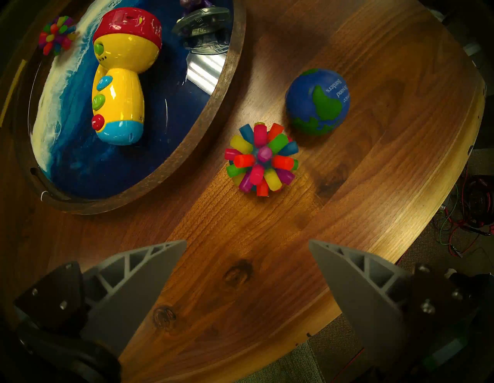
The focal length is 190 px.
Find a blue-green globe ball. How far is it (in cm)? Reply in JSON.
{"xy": [318, 96], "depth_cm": 15.4}
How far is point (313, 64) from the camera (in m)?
0.209
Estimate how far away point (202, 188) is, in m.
0.236
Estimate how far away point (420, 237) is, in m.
0.916
